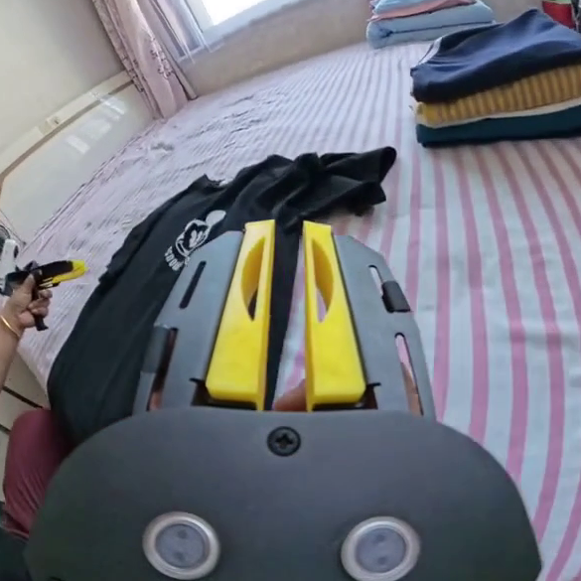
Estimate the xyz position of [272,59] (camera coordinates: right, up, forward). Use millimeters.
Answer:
(-112, 1414, 1330)

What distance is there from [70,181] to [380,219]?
183.6cm

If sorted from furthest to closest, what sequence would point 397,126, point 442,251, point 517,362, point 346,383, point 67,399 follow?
point 397,126, point 67,399, point 442,251, point 517,362, point 346,383

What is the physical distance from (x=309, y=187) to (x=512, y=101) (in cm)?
35.9

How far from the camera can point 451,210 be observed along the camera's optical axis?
1.028 feet

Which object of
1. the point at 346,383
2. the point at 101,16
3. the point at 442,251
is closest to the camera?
the point at 346,383

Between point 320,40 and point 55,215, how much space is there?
187.4cm

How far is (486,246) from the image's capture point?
0.263 m

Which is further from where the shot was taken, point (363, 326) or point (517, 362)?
point (517, 362)

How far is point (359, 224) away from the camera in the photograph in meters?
0.370

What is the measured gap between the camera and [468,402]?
0.198 m

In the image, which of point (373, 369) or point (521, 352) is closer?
point (373, 369)

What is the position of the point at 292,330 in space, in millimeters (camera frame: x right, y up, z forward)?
(2, -46, 322)

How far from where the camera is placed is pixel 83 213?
1.050m

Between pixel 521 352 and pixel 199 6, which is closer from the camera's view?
pixel 521 352

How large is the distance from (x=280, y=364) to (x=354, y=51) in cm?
141.4

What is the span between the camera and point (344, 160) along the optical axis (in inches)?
16.71

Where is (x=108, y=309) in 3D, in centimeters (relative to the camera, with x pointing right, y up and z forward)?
(-35.9, -5.3, 49.3)

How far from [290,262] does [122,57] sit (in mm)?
2255

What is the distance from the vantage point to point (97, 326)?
47.5 cm

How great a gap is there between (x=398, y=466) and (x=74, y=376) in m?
0.562

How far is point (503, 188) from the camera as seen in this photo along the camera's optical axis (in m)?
0.287

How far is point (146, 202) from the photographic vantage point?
78.4 centimetres
